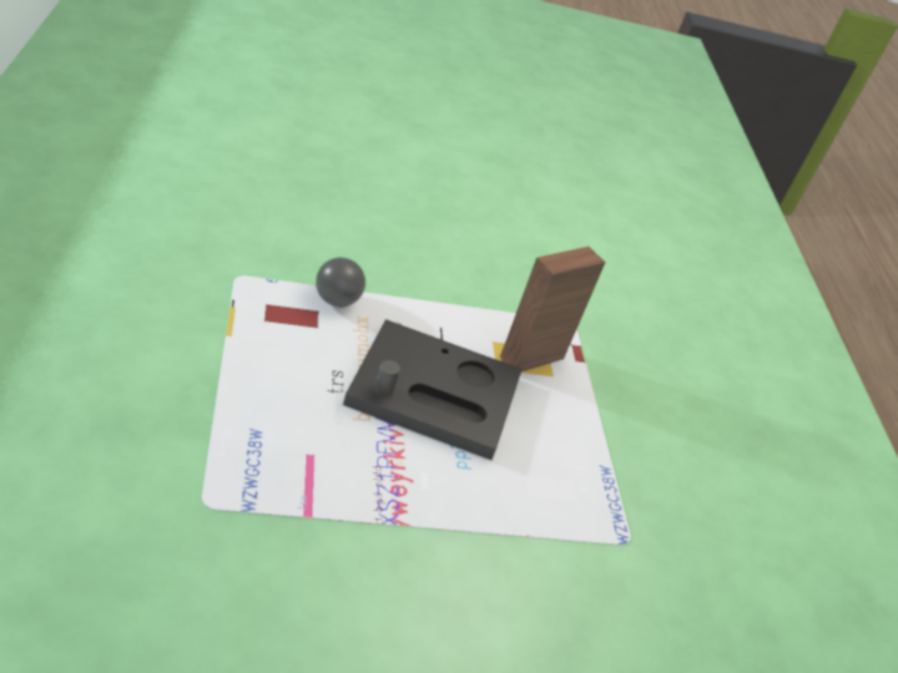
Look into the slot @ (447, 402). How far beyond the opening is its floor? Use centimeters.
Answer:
1.3
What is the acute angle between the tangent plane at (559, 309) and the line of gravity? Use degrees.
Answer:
0
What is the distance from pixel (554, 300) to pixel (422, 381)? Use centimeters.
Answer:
16.4
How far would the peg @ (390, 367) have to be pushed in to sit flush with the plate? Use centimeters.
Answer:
3.3
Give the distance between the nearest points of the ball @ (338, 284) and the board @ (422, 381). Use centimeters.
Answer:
3.8
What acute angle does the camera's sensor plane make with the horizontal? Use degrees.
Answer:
50
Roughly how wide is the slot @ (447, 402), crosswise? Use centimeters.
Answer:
3.0
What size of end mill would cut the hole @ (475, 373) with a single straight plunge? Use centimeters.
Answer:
4.2
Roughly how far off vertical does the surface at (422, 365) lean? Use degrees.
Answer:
90
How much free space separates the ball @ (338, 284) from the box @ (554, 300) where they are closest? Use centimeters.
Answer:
16.7
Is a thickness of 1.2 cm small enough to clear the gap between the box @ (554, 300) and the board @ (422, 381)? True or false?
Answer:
False.
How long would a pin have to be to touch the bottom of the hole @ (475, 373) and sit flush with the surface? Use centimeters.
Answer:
0.8
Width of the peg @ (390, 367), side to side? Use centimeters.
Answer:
2.0
